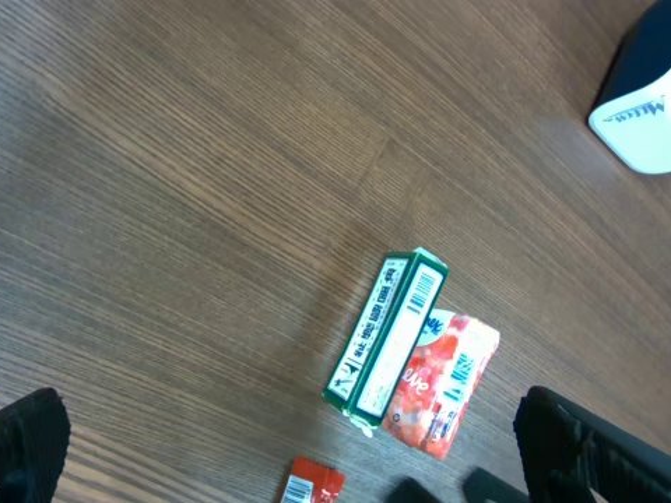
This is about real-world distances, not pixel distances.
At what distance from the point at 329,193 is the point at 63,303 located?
150 millimetres

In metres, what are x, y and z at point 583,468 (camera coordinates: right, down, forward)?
(0.041, 0.036, 0.078)

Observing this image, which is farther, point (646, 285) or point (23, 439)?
point (646, 285)

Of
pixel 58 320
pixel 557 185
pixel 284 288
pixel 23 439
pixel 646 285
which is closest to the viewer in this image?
pixel 23 439

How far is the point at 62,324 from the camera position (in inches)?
7.88

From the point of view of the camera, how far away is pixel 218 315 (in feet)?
0.770

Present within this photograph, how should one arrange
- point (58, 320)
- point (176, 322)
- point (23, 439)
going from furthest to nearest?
point (176, 322) > point (58, 320) > point (23, 439)

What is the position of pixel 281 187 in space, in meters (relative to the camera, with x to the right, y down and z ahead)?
(-0.030, -0.035, 0.250)

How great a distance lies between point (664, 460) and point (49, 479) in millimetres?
106

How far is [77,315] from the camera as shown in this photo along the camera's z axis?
0.667 ft

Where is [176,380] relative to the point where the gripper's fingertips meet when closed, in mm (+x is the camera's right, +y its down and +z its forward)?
(-72, 32, 130)

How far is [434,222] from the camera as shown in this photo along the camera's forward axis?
0.299 metres

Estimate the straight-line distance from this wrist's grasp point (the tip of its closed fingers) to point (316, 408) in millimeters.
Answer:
176

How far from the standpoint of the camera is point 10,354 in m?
0.191

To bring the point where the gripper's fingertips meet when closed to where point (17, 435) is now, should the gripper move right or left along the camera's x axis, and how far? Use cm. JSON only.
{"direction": "left", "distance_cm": 4.6}

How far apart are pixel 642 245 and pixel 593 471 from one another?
388mm

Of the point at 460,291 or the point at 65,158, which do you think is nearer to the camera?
the point at 65,158

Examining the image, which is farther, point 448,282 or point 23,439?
point 448,282

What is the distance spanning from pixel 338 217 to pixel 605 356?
0.263 m

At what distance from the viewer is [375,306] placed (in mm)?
261

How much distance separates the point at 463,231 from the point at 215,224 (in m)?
0.166

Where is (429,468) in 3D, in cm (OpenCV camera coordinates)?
(6.1, 14.2, 30.0)

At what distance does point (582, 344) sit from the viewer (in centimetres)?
36.7

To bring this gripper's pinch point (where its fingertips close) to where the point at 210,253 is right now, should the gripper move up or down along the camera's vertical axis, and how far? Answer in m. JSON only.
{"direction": "up", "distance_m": 0.033}

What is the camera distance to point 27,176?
0.193m

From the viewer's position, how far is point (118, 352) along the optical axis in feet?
0.695
